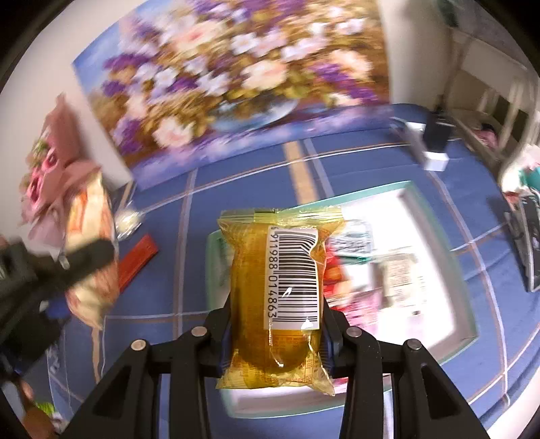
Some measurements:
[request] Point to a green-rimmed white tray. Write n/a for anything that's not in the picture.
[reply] (439, 233)
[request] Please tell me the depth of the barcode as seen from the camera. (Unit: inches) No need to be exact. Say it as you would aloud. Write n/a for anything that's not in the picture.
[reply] Three inches.
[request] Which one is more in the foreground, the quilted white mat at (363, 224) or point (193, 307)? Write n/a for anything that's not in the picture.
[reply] n/a
